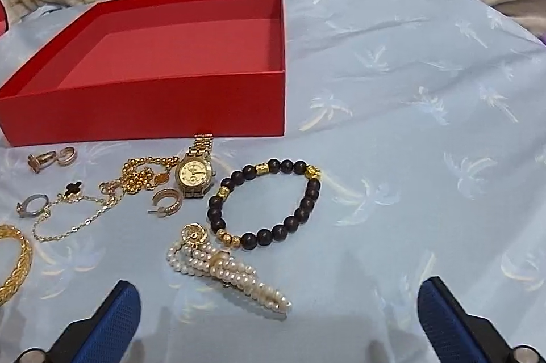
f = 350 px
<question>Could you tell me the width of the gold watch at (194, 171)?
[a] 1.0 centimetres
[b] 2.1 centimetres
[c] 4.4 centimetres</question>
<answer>[b]</answer>
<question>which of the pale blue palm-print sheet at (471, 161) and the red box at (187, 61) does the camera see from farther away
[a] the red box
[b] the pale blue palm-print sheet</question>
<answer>[a]</answer>
